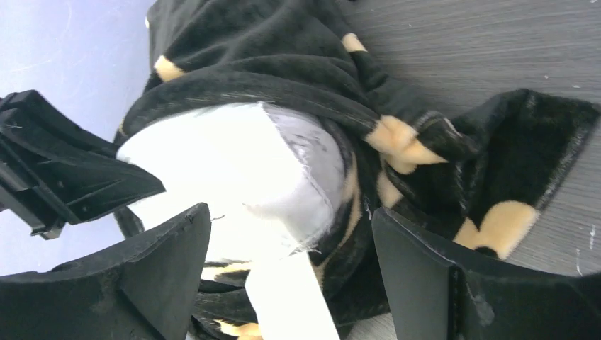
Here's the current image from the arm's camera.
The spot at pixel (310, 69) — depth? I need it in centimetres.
The depth is 22.8 cm.
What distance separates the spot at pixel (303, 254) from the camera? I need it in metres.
Somewhere near 0.208 m.
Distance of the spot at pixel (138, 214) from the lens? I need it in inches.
Roughly 11.2 in from the viewpoint.
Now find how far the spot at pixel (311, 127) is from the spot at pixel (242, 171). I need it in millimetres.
It's about 56 mm.
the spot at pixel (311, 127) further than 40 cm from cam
Nope
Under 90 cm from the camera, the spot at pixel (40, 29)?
Yep
